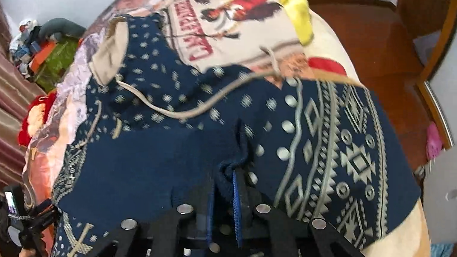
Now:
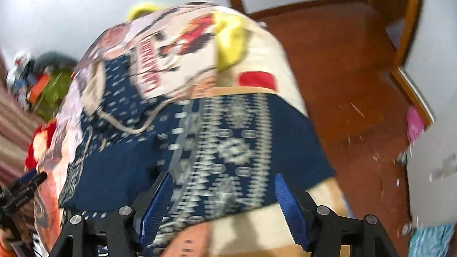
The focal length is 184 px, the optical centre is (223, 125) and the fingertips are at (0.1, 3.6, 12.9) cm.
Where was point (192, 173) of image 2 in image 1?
[314, 199]
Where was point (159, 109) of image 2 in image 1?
[233, 86]
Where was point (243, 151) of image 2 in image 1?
[367, 164]
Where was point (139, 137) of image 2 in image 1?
[188, 125]
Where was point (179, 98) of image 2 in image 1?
[267, 74]
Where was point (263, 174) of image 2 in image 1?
[384, 196]
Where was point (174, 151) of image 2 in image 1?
[289, 161]
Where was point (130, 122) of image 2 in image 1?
[168, 100]
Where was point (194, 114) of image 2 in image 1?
[308, 102]
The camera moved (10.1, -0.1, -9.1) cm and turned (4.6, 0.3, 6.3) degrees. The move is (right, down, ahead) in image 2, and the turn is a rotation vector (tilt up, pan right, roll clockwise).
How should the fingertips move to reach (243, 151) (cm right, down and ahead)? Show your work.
Same point in image 1: (367, 164)
Lens distortion: too large to triangulate
Depth by eye ≈ 20.6 cm
Right of the camera = (x − centre x) × depth ÷ focal length = (243 − 223) × 20.6 ÷ 184 = 2.2 cm
Down from the camera = (y − centre y) × depth ÷ focal length = (151 − 125) × 20.6 ÷ 184 = 2.9 cm
From the fingertips = (right, down, depth) − fingertips = (2.2, 2.9, 20.6) − (0.1, 3.6, 12.9) = (2.1, -0.7, 7.7) cm
Is that point where the fingertips would close? no
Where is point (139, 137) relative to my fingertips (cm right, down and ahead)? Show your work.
Same point in image 1: (188, 125)
Lens distortion: too large to triangulate
Depth by eye ≈ 27.9 cm
Right of the camera ≈ -13.8 cm
Down from the camera ≈ 2.1 cm
From the fingertips = (right, down, depth) − fingertips = (-13.8, 2.1, 27.9) − (0.1, 3.6, 12.9) = (-13.9, -1.5, 15.0) cm
Is that point where the fingertips would close? no
